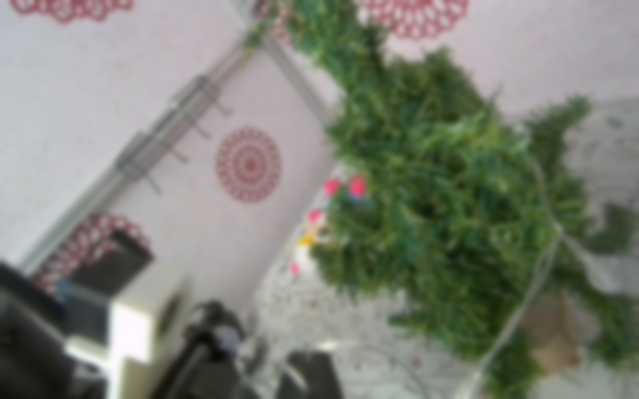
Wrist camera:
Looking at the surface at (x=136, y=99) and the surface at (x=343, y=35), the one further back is the surface at (x=136, y=99).
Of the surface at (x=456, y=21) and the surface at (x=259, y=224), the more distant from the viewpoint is the surface at (x=259, y=224).
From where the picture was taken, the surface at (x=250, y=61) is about 80.6 centimeters away.
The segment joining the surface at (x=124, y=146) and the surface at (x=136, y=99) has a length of 9.3 centimeters.
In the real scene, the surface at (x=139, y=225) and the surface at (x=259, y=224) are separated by 27.0 centimeters, point to point.
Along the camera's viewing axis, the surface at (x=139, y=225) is 68.2 centimeters out.
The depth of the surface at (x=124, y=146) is 65.7 centimeters.
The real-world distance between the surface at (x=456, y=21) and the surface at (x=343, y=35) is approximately 46.3 centimeters.
